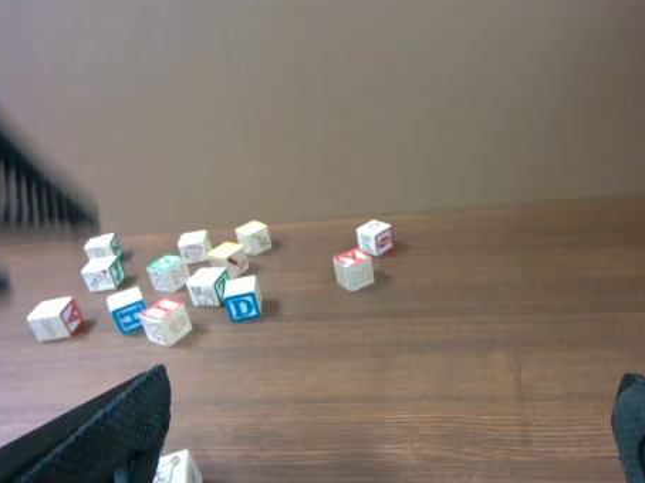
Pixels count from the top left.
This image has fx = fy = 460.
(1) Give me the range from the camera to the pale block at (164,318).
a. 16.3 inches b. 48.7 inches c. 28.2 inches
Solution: a
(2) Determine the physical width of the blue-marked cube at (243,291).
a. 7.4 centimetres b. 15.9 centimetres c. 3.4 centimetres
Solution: c
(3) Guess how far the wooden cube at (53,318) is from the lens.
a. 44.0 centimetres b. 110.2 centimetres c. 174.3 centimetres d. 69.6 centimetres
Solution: a
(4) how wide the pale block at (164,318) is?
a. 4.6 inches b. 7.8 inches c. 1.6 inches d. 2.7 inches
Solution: c
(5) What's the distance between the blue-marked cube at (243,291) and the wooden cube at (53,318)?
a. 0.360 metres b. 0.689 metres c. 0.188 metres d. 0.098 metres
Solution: c
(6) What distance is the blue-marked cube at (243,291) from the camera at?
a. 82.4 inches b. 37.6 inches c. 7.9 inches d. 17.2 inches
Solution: d
